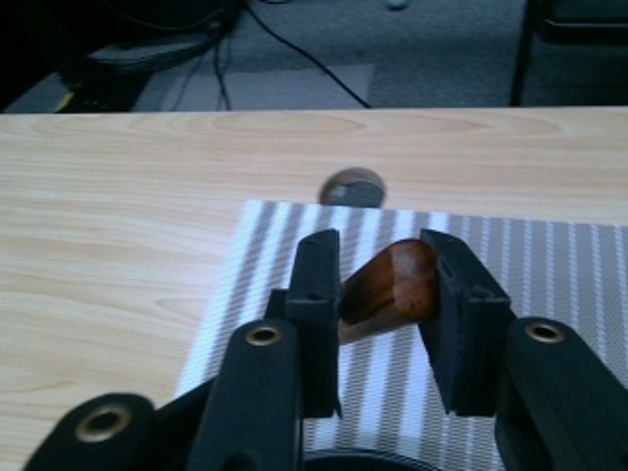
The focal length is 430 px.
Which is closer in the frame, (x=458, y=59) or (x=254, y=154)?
(x=254, y=154)

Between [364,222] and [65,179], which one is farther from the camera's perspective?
[65,179]

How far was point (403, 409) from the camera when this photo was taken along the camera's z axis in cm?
22.9

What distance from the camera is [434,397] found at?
0.23m

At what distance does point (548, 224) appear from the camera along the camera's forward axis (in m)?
0.26

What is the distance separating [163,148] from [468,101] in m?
1.01

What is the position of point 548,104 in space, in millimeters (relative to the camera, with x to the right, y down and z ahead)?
(645, -359, 1127)

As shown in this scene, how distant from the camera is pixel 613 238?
0.25 m

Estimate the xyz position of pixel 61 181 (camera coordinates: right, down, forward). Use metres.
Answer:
(-0.227, -0.049, 0.398)

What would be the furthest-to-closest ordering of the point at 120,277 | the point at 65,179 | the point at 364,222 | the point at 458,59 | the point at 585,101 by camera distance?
the point at 458,59, the point at 585,101, the point at 65,179, the point at 120,277, the point at 364,222

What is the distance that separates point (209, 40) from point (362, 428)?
1.62 meters

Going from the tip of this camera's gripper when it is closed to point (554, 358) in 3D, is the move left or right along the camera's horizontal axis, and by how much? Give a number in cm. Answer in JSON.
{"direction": "right", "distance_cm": 2.0}

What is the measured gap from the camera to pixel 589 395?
0.177 feet

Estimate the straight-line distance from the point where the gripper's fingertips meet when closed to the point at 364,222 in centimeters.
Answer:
18.6

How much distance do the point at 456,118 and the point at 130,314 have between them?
11.00 inches

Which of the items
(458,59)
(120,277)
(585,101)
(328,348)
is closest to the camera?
(328,348)

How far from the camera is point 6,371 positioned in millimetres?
310

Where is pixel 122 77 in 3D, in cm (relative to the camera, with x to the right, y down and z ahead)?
(-68.7, -57.0, 157.6)

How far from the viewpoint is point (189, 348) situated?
28.2 cm

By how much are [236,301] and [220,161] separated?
0.424ft

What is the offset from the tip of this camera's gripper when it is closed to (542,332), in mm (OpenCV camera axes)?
(22, 8, -43)

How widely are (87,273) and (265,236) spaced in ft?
0.47

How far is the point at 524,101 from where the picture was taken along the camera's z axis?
1.16 m

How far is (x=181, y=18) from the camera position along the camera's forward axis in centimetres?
152.2

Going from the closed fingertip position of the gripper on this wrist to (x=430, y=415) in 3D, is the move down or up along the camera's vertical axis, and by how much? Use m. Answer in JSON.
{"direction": "down", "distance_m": 0.088}

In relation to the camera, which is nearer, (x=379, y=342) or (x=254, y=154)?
(x=379, y=342)

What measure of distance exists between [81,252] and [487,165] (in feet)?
1.04
